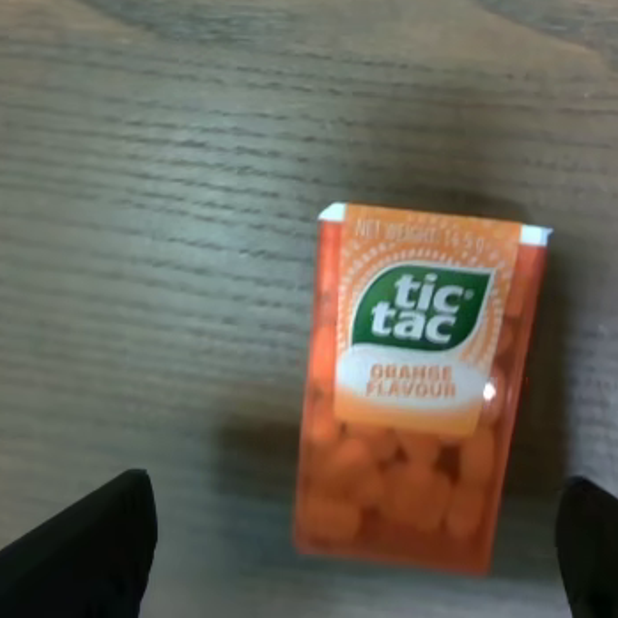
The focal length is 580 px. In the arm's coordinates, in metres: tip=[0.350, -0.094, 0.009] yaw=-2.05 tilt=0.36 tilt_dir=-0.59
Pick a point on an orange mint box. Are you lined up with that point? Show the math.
Orange mint box: pixel (424, 397)
Spot straight below the gripper: (345, 503)
Gap right in the image ≈ 0.014 m
Gap up in the image ≈ 0.019 m
Image right, in the arm's axes = (cos(yaw), sin(yaw)) = (cos(-2.05), sin(-2.05)) = (-0.461, -0.887)
Image up, in the arm's axes = (-sin(yaw), cos(yaw)) = (0.887, -0.461)
Move = gap right × image right + gap up × image up = 0.014 × (-0.461, -0.887) + 0.019 × (0.887, -0.461) = (0.010, -0.021) m
New position = tip + move = (0.350, -0.094) + (0.010, -0.021) = (0.360, -0.115) m
Length of the move = √(0.010² + (-0.021)²) = 0.023 m
Lined up (within 0.02 m)? 0.023 ≥ 0.02, so no
